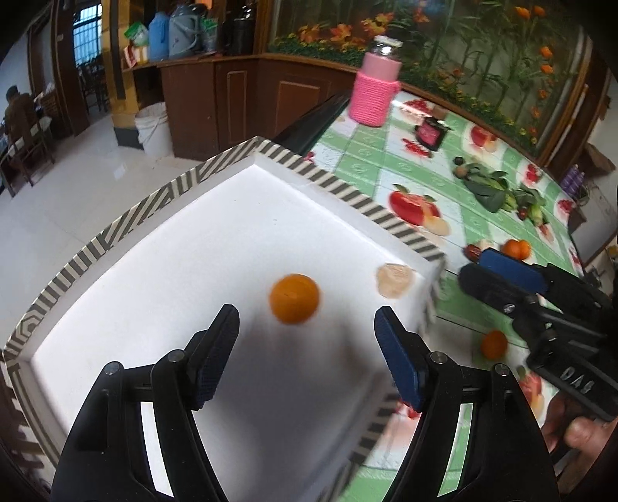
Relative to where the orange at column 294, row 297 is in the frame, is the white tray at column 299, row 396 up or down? down
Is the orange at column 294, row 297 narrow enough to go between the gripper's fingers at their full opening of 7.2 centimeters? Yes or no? yes
